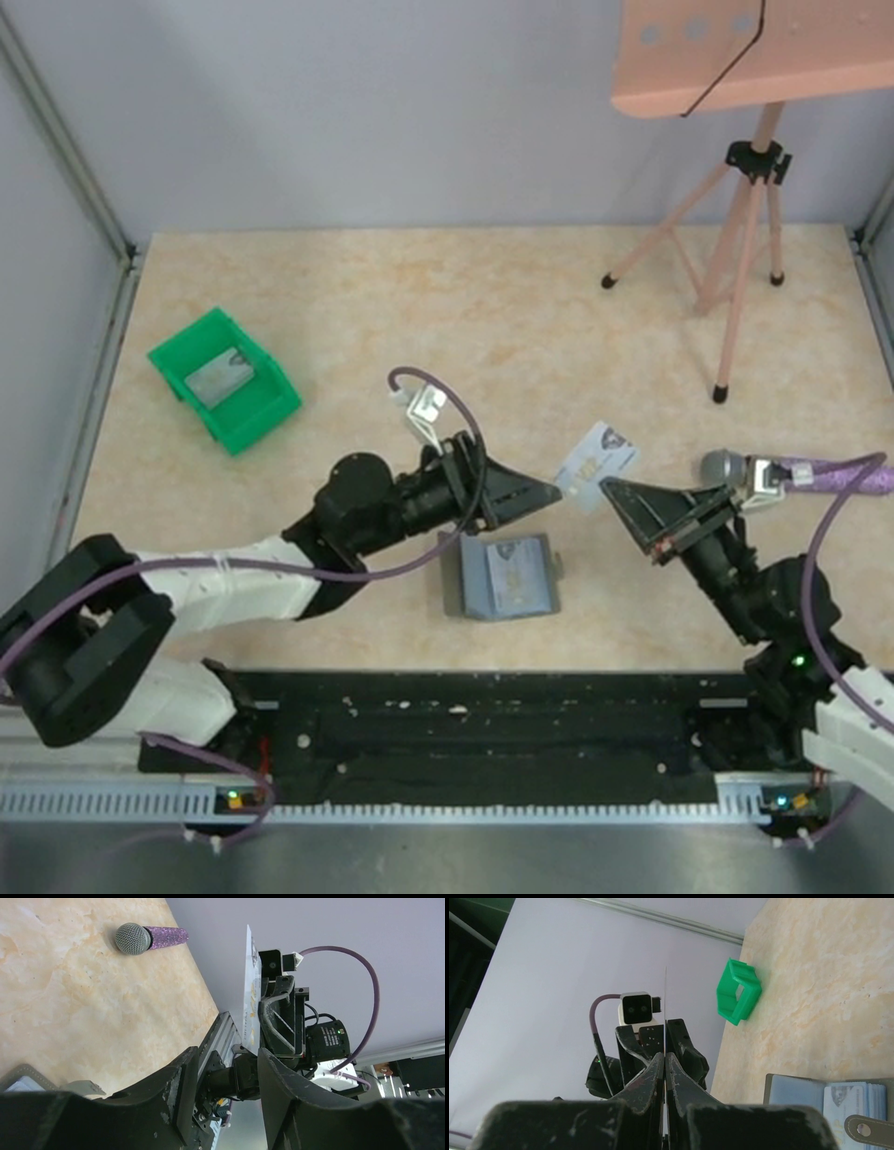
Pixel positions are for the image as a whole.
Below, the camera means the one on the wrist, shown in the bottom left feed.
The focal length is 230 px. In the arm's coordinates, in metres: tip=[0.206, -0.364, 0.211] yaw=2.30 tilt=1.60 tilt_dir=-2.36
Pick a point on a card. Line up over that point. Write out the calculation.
Card: at (250, 993)
Where the gripper would land: (47, 1110)
Error right in the picture ≈ -0.008 m (as if seen from straight overhead; perspective puts the point's pixel right of the landing spot)
Error up in the picture ≈ 0.039 m
Picture right, in the arm's axes = (cos(yaw), sin(yaw)) = (cos(2.30), sin(2.30)) = (-0.666, 0.746)
Picture up, in the arm's axes = (-sin(yaw), cos(yaw)) = (-0.746, -0.666)
Move = error right · picture right + error up · picture up = -0.008 · (-0.666, 0.746) + 0.039 · (-0.746, -0.666) = (-0.024, -0.032) m
New position = tip + move = (0.206, -0.364) + (-0.024, -0.032) = (0.182, -0.396) m
Length of the move = √((-0.024)² + (-0.032)²) = 0.040 m
Already lined up (within 0.02 m)? 0.040 ≥ 0.02, so no
